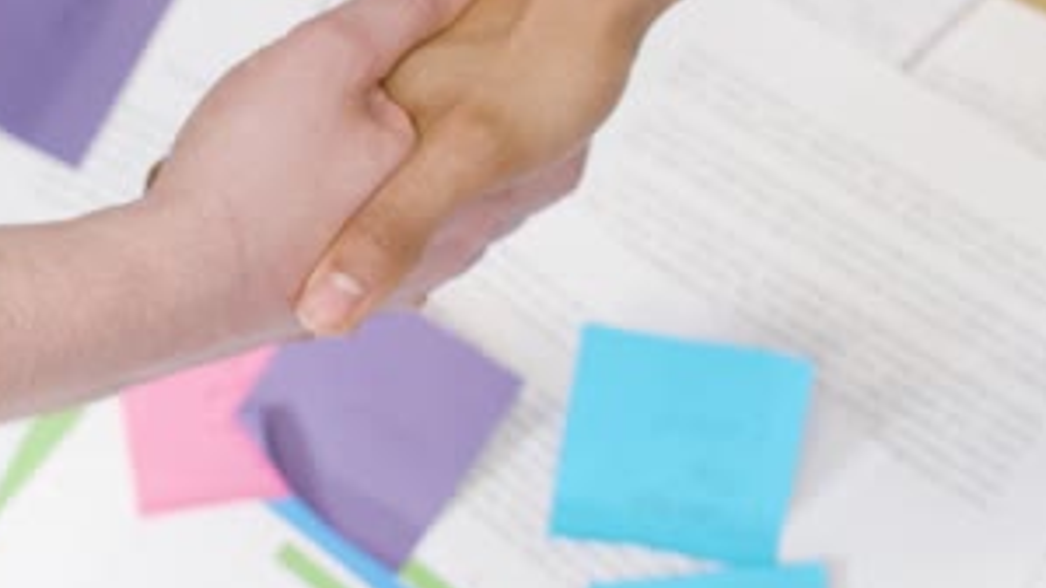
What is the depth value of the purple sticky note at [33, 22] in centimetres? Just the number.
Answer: 91.3
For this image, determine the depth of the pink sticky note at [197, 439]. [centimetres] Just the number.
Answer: 88.7
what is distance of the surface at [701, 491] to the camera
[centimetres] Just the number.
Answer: 85.8
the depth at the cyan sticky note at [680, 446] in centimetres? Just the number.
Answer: 86.4
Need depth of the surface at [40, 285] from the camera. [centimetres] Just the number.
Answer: 76.5
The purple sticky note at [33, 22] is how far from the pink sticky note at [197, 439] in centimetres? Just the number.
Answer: 14.8
